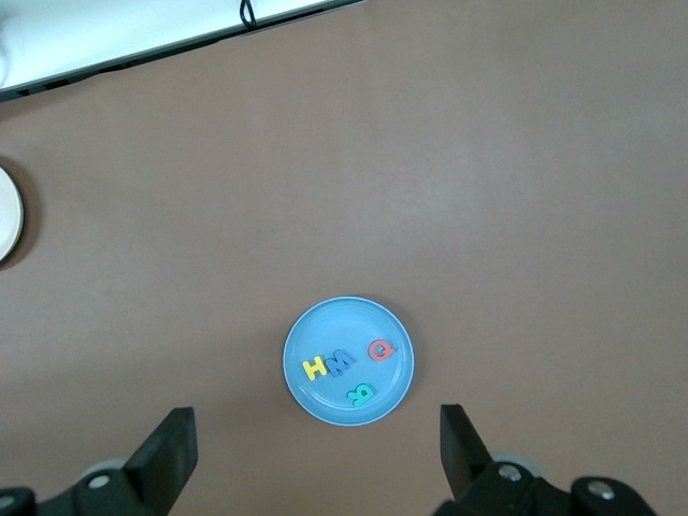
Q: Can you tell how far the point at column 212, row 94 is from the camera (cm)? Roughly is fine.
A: 65 centimetres
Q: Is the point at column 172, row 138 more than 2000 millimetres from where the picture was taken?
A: no
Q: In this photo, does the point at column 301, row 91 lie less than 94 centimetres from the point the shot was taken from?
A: yes
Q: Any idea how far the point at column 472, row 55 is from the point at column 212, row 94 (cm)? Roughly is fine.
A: 41 centimetres
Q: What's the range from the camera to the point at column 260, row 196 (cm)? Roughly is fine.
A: 65 centimetres
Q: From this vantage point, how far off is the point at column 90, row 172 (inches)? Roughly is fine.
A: 26 inches
